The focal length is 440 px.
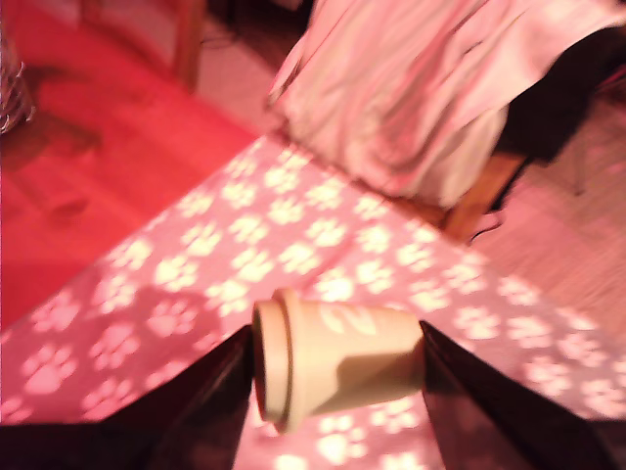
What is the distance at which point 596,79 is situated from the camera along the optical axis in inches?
15.68

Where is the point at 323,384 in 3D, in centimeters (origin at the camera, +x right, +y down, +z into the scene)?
(0.2, 3.3, 10.1)

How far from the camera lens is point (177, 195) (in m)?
0.412

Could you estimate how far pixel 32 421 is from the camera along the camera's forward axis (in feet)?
0.893

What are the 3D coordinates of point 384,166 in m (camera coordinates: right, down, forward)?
(0.092, -0.096, 0.590)

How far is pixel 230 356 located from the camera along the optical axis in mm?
106

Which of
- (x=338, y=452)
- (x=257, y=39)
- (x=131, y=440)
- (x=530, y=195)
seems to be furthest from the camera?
(x=257, y=39)

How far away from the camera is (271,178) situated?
43.9 cm

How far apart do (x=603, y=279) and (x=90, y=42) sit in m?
1.461

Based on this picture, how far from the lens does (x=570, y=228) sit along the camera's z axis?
149.0 centimetres

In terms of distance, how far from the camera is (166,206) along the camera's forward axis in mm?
403

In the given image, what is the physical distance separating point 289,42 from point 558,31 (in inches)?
69.53

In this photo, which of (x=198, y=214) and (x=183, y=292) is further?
(x=198, y=214)

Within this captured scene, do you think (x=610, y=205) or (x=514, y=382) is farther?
(x=610, y=205)

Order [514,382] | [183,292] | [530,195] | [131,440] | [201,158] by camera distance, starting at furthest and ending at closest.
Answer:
[530,195], [201,158], [183,292], [514,382], [131,440]

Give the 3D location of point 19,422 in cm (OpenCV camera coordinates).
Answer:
(-18.2, 11.3, 27.1)

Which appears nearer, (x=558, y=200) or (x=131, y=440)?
(x=131, y=440)

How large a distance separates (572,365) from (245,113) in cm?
145.6

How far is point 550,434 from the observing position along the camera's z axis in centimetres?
6.2

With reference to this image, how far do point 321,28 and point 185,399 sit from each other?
548 mm

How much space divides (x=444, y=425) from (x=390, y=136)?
1.663ft

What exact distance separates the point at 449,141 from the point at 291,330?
1.430ft

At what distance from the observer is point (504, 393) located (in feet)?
0.280
